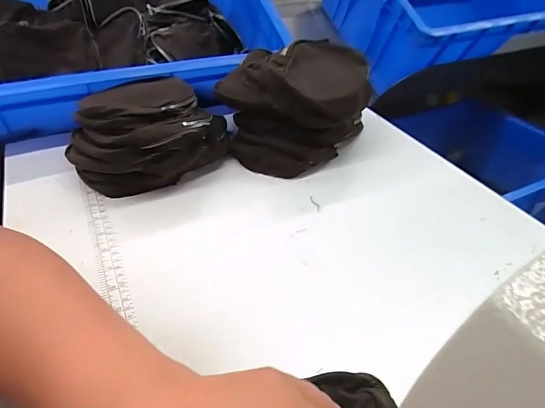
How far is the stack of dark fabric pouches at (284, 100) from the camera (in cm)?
52.5
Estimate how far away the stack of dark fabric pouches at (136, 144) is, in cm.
47.9
